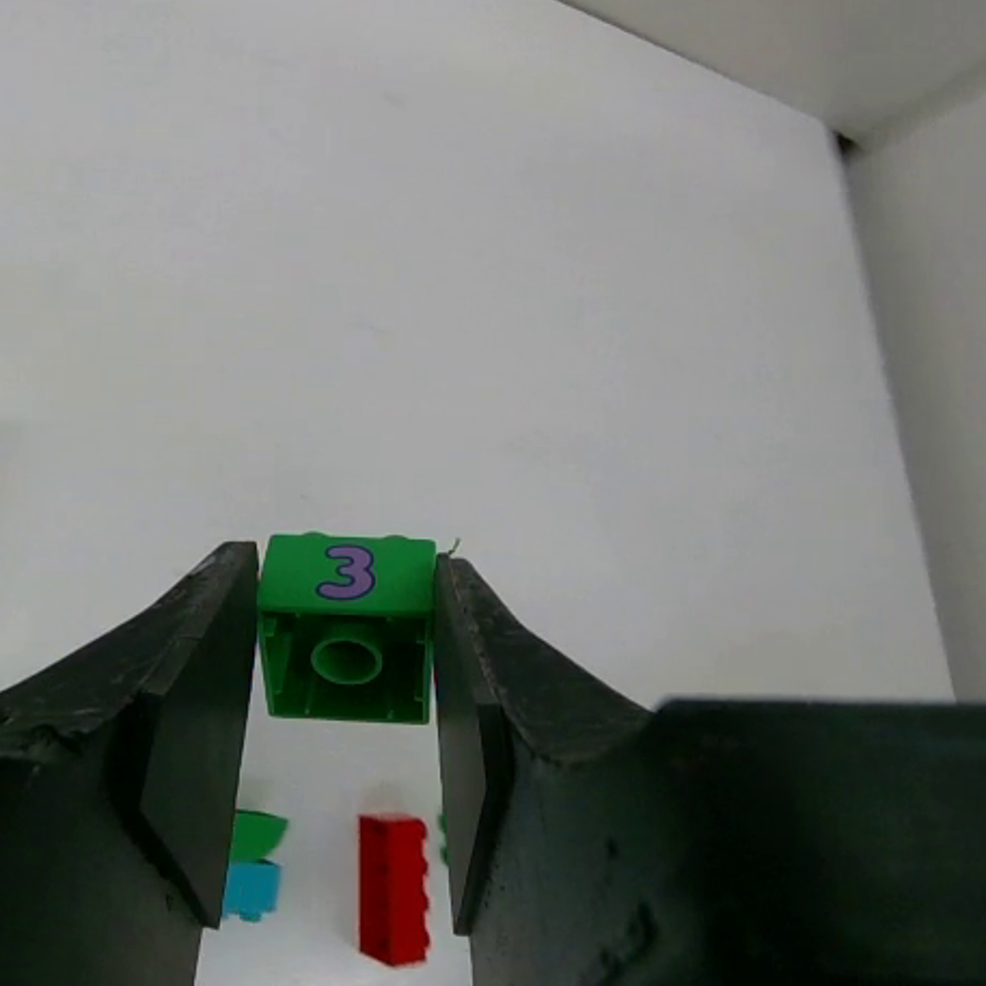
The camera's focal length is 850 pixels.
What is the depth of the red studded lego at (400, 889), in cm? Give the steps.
Actual span ≈ 3.0 cm
Endpoints: (361, 889), (423, 889)
Span in the image = 423 - 361 = 62 px
Distance from the camera = focal length · actual span / span in the image = 850 · 3.0 / 62 = 41.1 cm
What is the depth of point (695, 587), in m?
0.583
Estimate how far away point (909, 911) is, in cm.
2.9
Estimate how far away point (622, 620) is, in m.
0.541
